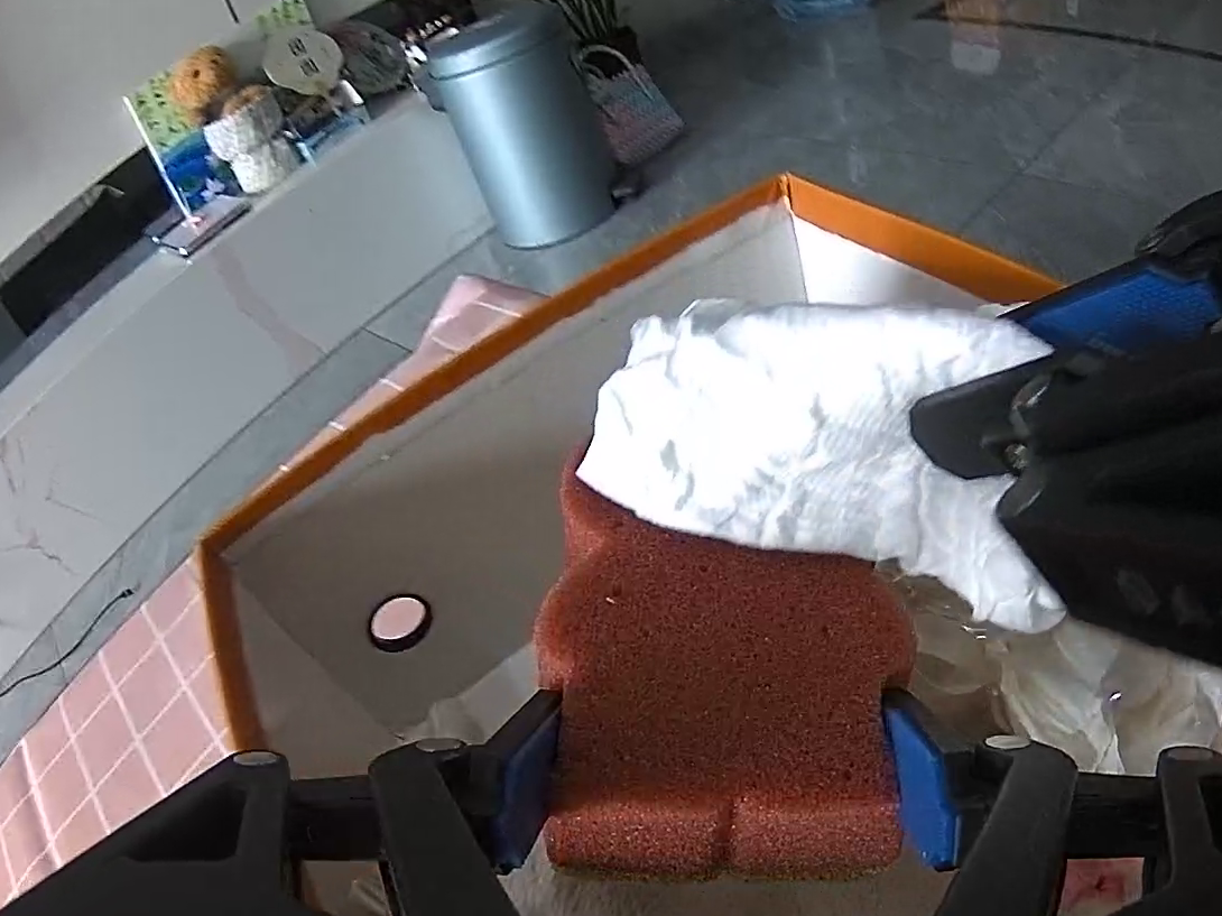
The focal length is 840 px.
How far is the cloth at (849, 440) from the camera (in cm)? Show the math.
True size ≈ 4.7 cm
Edges: (817, 551), (889, 307)
Size in pixels = √((889 - 817)² + (551 - 307)²) = 254 px
Distance from the camera = focal length · true size / size in pixels = 840 · 4.7 / 254 = 15.5 cm
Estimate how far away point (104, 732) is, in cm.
30.0
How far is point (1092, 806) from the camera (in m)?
0.09
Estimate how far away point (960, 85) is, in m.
1.50
